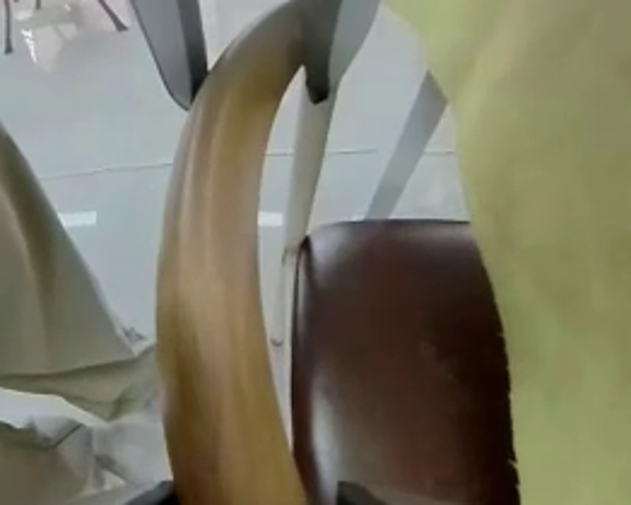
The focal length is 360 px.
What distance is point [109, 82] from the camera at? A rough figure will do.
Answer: The depth is 125 cm.
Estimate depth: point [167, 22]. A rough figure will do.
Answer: Maybe 13 cm.
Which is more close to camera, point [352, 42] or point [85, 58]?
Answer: The closer one is point [352, 42].
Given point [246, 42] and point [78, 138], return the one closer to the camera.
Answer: Point [246, 42] is the nearer one.
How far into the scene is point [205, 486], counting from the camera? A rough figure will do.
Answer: Depth: 8 cm.
